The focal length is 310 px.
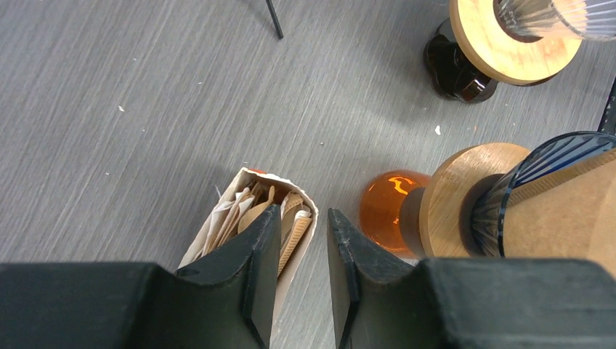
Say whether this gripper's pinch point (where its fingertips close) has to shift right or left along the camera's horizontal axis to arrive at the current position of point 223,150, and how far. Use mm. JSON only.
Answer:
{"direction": "left", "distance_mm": 80}

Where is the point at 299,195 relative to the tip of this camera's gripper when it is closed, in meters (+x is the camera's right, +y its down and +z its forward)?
(-0.003, -0.006, 0.043)

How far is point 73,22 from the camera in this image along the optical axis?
0.287 m

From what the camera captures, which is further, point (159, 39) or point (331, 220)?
point (159, 39)

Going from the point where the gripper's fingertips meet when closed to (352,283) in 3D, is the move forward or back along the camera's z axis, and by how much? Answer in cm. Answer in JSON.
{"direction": "back", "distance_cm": 8.5}

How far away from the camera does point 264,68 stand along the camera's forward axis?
1.033 feet

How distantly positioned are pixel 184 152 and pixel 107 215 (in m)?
0.089

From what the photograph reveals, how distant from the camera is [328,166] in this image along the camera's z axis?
322 mm

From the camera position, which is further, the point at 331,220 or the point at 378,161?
the point at 378,161

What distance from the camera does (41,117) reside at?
280mm

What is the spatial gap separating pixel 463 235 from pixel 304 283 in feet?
0.572

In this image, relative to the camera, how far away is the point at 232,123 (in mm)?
308

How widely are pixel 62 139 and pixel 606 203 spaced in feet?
1.215

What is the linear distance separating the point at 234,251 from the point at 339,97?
26.3 cm

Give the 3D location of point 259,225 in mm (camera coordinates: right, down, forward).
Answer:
(-18, 18, 117)

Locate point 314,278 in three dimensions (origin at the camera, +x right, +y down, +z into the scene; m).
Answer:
(0.007, 0.103, 0.315)

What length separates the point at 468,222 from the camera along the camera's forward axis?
0.189 m

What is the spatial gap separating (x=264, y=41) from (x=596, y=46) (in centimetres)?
40.3

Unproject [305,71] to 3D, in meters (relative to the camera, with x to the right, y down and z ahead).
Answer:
(-0.002, -0.107, 0.322)

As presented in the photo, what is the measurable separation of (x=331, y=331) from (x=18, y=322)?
1.060 feet

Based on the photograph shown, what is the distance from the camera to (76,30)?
28.7 centimetres

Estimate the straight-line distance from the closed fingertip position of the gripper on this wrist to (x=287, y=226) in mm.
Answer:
41

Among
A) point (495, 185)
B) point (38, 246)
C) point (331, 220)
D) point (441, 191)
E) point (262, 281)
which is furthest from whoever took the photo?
point (38, 246)

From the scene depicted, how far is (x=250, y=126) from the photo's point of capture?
310mm

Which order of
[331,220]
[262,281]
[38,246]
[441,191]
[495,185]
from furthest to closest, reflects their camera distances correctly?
[38,246] > [441,191] > [495,185] > [331,220] > [262,281]

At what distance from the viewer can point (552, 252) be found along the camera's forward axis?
0.118m
